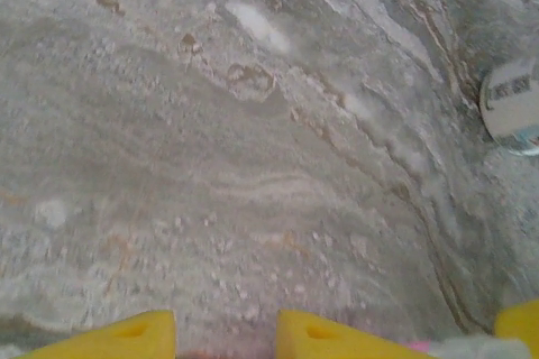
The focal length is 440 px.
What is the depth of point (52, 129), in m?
0.155
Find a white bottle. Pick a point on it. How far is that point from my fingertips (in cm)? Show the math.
Where the fingertips would meet: pixel (225, 334), depth: about 9.3 cm
White bottle: pixel (526, 94), depth: about 20.3 cm
Ahead = object depth - fingertip depth = 20.3 - 9.3 = 11.0 cm
Right of the fingertips: about 14.2 cm
Down from the fingertips: about -7.0 cm
Straight-line distance = sqrt(ahead^2 + right^2 + down^2) = sqrt(11.0^2 + 14.2^2 + (-7.0)^2) = 19.3 cm
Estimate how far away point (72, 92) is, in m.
0.159
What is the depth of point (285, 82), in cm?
19.1
